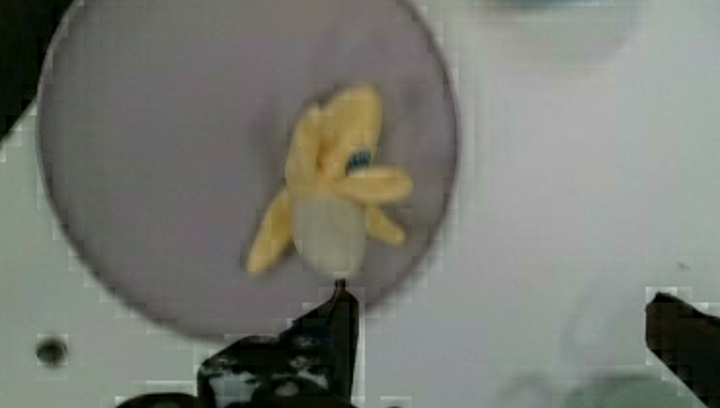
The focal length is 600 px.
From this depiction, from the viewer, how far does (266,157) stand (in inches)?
15.98

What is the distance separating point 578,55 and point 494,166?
0.299 ft

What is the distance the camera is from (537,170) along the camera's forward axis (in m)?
0.386

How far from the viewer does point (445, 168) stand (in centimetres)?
39.1

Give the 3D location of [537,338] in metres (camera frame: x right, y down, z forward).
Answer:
(0.111, 0.084, 0.372)

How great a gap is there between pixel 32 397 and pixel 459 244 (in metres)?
0.306

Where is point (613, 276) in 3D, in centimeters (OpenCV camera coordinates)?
(15.8, 4.5, 37.0)

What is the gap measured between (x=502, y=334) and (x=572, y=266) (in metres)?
0.062

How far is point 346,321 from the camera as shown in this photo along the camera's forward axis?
0.449 ft

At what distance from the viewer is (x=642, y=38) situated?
15.11 inches

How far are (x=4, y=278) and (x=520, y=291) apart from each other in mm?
352

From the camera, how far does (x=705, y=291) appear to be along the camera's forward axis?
14.21 inches

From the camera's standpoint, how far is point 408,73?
39.9 cm

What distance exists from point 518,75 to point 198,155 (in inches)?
8.57

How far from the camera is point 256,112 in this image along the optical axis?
0.404 m

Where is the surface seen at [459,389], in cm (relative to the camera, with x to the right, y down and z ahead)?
(6.2, 11.6, 37.6)

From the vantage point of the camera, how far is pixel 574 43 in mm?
391

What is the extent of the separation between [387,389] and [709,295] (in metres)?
0.206
